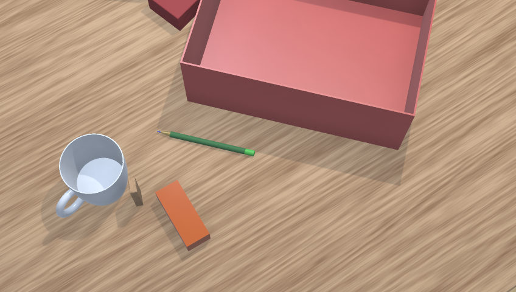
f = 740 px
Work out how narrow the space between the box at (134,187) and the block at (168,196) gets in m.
0.02 metres
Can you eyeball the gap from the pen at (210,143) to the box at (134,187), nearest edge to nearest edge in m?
0.09 metres
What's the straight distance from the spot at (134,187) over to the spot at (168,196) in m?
0.05 metres
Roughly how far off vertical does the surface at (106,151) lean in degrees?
8 degrees
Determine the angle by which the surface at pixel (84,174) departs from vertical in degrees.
90 degrees
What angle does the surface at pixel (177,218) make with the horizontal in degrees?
0 degrees
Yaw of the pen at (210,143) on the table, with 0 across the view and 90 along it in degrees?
14 degrees
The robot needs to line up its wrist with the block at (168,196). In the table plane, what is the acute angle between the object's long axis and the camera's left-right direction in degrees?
59 degrees
